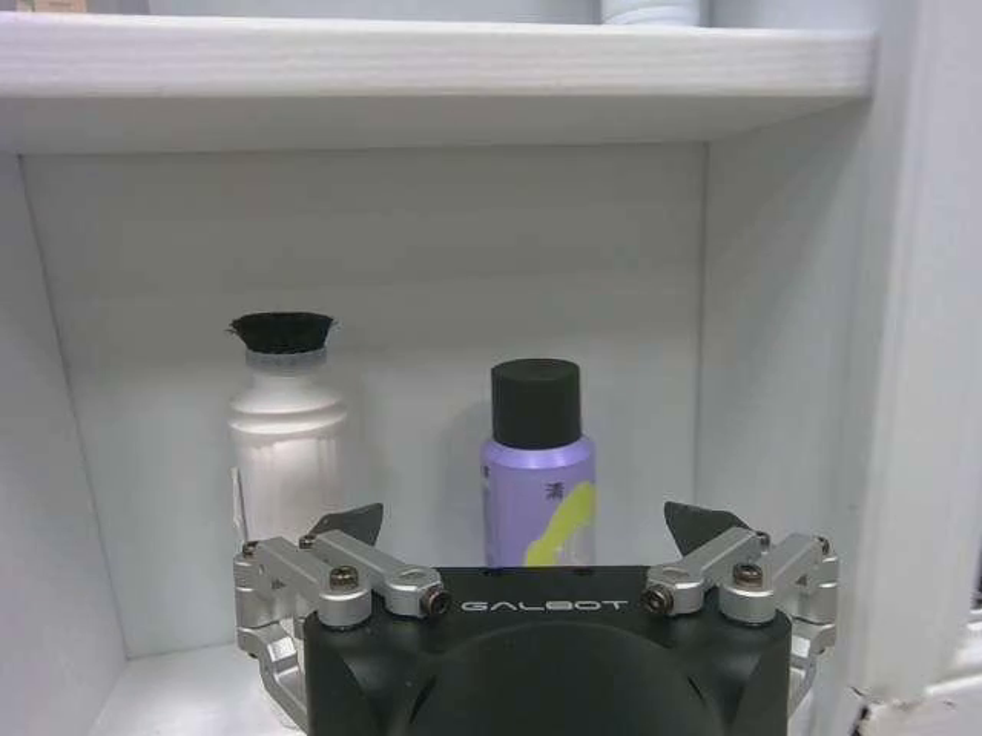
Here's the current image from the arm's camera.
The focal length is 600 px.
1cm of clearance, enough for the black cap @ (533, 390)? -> No.
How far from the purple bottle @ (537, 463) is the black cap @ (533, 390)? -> About 2.7cm.
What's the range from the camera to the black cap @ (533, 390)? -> About 21.3cm.
